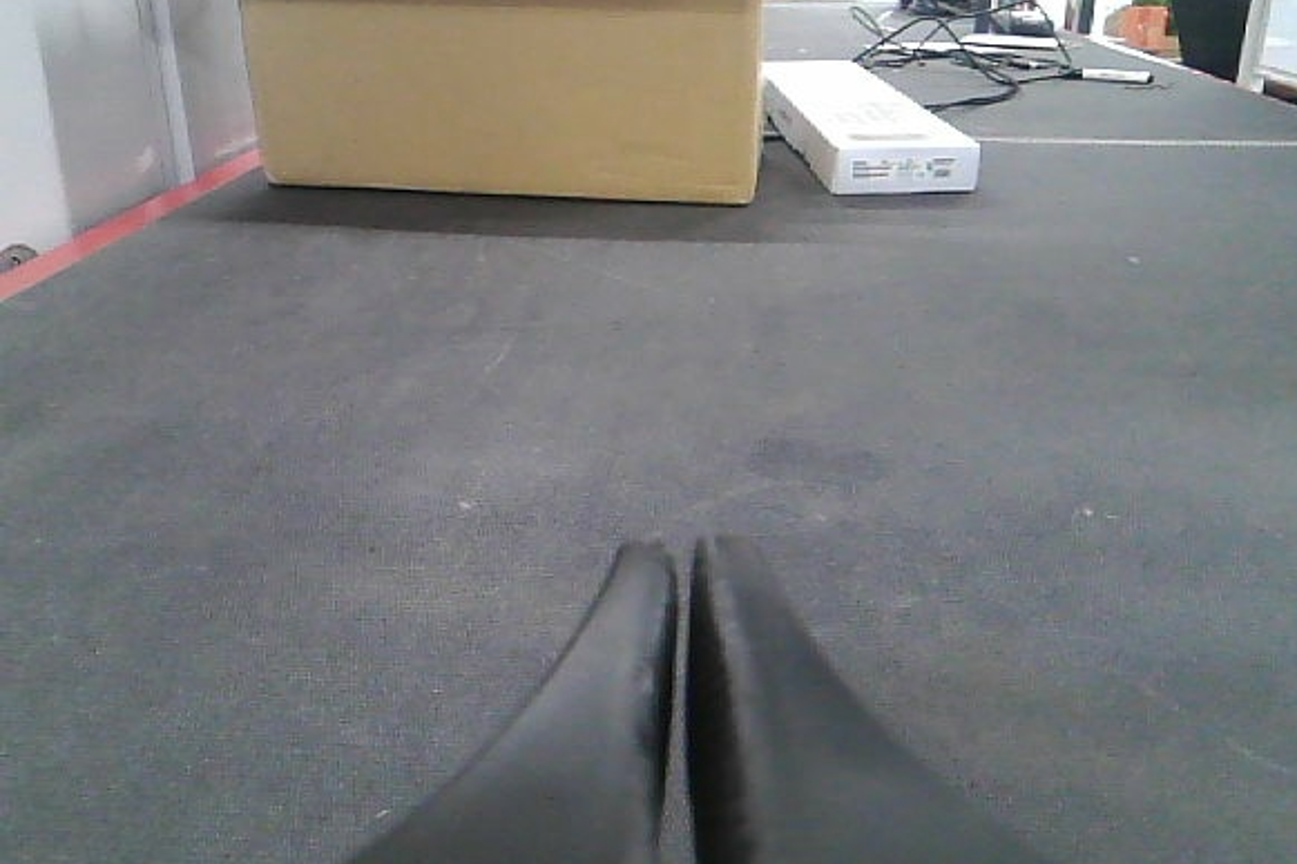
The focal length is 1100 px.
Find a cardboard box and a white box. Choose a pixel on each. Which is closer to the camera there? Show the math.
Cardboard box: at (463, 50), depth ≈ 96.1 cm
White box: at (860, 135), depth ≈ 106.9 cm
Compare the depths: 96.1 < 106.9
Closer: cardboard box
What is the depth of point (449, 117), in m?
0.983
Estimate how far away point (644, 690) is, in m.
0.087
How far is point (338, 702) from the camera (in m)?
0.373
